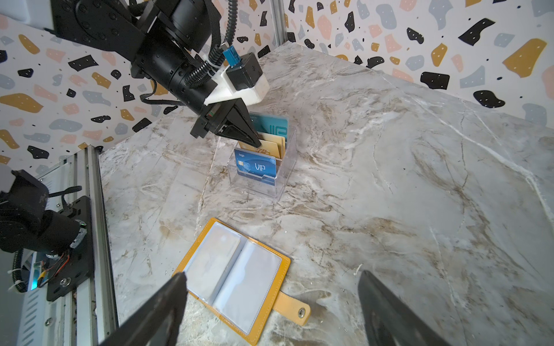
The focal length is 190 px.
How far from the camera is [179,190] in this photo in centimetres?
40.5

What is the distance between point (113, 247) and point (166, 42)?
34.5 centimetres

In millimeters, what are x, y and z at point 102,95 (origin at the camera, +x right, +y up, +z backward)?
(-472, 196, -538)

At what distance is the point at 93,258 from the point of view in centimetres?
34.9

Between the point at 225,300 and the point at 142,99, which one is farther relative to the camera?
the point at 142,99

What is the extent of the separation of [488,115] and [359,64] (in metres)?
0.32

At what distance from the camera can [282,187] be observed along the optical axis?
1.142 ft

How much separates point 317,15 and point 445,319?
0.69 m

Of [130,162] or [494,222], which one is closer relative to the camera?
[494,222]

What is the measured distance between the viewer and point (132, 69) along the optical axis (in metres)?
0.27

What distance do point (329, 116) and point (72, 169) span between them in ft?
2.24

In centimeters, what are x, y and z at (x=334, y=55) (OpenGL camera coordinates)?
(19.3, 33.9, -60.7)

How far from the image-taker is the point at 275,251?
0.29 meters

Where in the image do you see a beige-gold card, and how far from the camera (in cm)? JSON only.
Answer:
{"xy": [274, 146], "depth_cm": 34.3}

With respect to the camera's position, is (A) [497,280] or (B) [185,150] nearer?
(A) [497,280]

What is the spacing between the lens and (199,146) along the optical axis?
47.2cm

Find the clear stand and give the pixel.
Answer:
(286,167)

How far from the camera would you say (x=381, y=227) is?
28.4 cm

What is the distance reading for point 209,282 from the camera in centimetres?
27.7
